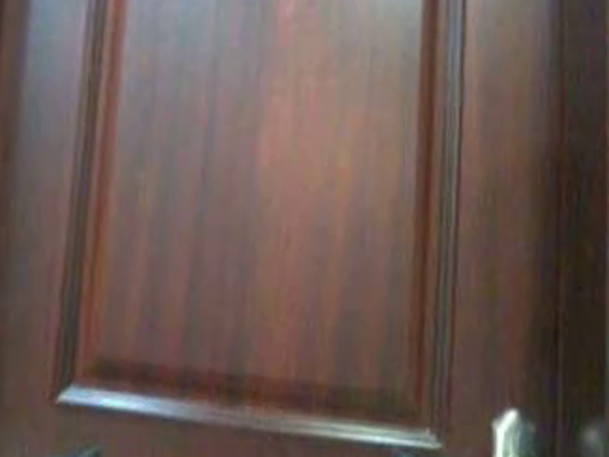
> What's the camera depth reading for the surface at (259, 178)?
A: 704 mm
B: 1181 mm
A
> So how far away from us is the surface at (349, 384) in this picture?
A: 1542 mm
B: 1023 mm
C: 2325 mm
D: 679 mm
D
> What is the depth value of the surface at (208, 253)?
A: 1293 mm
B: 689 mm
B
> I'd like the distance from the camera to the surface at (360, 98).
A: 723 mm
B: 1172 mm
A
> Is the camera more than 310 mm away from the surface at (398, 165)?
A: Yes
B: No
A
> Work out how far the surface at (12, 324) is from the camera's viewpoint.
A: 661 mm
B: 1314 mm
A
